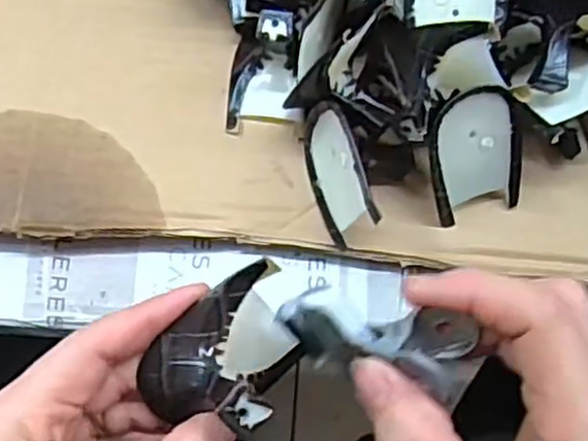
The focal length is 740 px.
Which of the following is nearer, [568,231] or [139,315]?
[139,315]

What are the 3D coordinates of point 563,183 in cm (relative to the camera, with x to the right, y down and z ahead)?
(14.3, -1.9, 39.1)

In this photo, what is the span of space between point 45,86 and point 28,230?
83mm

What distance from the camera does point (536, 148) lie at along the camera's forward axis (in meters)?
0.392

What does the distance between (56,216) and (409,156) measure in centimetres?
18.1

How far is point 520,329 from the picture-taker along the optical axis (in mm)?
224

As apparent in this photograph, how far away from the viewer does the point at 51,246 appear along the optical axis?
15.35 inches

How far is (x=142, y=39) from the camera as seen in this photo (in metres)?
0.420

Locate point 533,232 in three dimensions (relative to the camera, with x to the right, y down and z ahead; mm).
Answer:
(124, 7, 380)

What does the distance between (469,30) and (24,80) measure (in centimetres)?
23.4

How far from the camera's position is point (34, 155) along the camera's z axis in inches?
15.37

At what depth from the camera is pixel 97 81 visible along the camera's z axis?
1.349 ft

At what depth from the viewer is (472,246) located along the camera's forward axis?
1.234ft

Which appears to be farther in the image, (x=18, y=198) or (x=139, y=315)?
(x=18, y=198)

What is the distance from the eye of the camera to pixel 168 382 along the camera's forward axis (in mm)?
269

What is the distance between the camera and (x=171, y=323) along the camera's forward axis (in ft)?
0.882

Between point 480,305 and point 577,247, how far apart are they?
0.173 meters

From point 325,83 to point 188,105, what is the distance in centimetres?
8.3

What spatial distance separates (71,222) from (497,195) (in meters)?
0.217

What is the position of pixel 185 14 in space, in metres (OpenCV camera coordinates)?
(-0.059, -0.111, 0.423)
